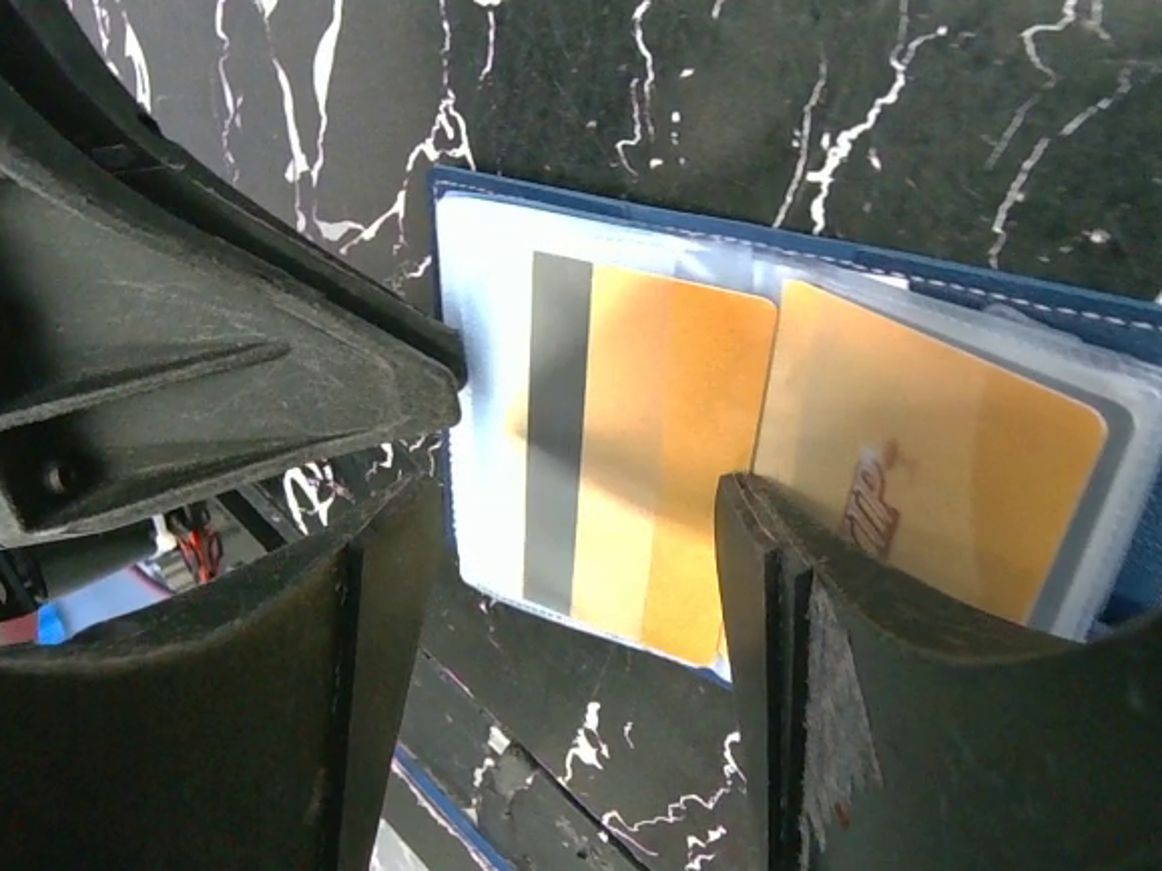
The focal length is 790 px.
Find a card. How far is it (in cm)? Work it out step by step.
Pixel: (950, 464)
Opposite edges: (768, 390), (1070, 521)
Apparent span = sqrt((1070 - 768)^2 + (521 - 390)^2) = 329 px
Actual span: about 5.0 cm
Distance = focal length * actual span / apparent span = 790 * 5.0 / 329 = 12.0 cm
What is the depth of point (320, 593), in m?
0.086
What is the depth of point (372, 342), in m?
0.146
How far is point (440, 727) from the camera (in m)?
0.283
